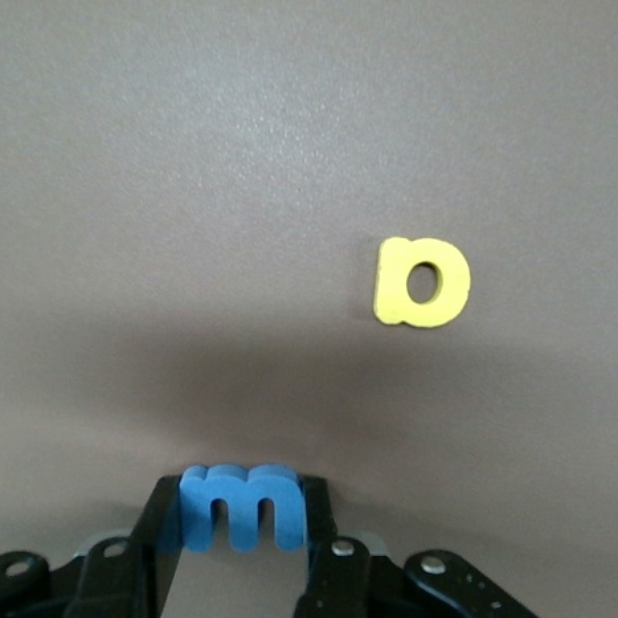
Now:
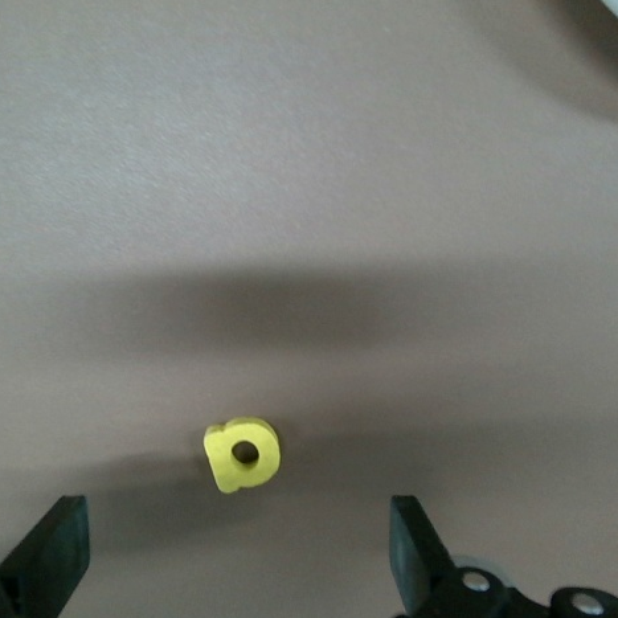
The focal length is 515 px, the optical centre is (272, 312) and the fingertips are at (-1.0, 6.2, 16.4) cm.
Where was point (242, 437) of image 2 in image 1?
[429, 256]
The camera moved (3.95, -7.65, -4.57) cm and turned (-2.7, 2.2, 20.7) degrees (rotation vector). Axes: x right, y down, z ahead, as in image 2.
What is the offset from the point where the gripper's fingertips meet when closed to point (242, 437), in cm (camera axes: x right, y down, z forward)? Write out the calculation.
Match in image 1: (429, 256)
Lens distortion: small
Without the rotation = (429, 256) rotated by (2.7, -2.2, -20.7) degrees = (375, 184)
Parallax in y = 184 - 437 = -253 px
Pixels from centre = 184 - 312 = -128 px
Depth = (focal length · move down - pixels from centre · move ahead) / parallax = (515 · (-7.65) - (-128) · (-4.57)) / (-253) = (-3939.75 - 584.96) / (-253) = -4524.71 / (-253) = 17.9 cm
Right of the camera = (x - centre x) · depth / focal length = (242 - 272) · 17.9 / 515 = -1.0 cm
Down from the camera = (y - centre y) · depth / focal length = (437 - 312) · 17.9 / 515 = 4.3 cm
Offset = (right, down, depth) - fingertips = (-1.0, 4.3, 17.9) - (-1.0, 6.2, 16.4) = (0.0, -1.9, 1.5) cm
Would the fingertips close on that exact spot? no
